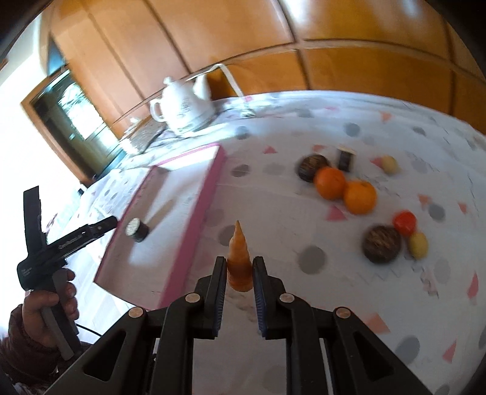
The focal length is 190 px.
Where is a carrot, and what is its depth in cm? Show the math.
Position in the image: (239, 258)
Edges: (226, 257), (249, 255)
Size in the image = √((249 − 226)² + (257 − 255)²) = 23 px
Actual size ≈ 1.4 cm
Depth = focal length × actual size / size in the image = 190 × 1.4 / 23 = 11.6 cm
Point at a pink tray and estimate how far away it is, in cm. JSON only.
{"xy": [210, 188], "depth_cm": 27.8}
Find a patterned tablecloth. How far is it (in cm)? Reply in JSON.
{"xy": [304, 231], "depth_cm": 19.6}
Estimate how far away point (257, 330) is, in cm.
14.7
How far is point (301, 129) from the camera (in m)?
0.309
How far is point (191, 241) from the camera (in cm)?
22.4
